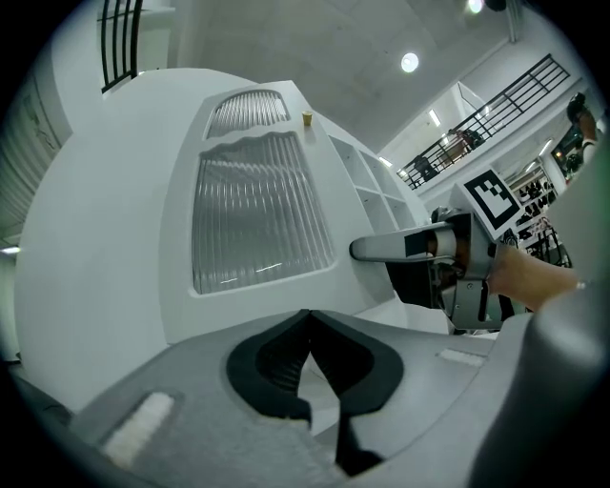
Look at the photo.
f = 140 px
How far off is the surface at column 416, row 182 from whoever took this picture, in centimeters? roughly 351.8 centimeters
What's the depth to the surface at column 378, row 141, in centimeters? roughly 404.5 centimeters
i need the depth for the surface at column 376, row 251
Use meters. roughly 0.137 meters
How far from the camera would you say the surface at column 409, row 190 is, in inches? roughly 70.3 inches
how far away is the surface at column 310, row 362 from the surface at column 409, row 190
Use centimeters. roughly 235.8 centimeters
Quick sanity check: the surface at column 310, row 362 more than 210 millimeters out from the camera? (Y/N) Y
